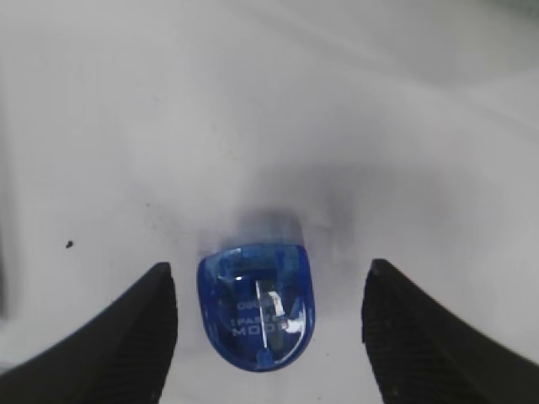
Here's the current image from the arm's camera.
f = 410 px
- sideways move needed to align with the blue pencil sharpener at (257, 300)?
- Left by 0.3 centimetres
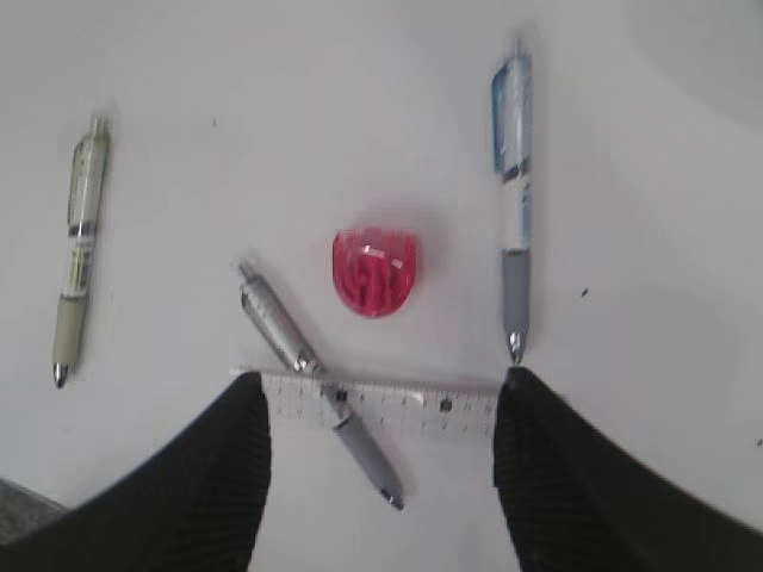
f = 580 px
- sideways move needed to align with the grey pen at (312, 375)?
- Left by 2.9 centimetres
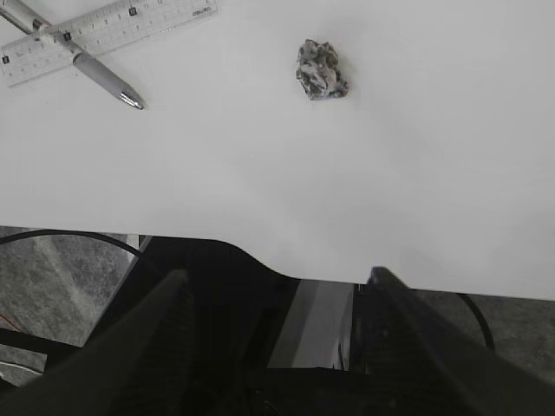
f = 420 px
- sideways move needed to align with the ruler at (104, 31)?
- Left by 11.1 centimetres
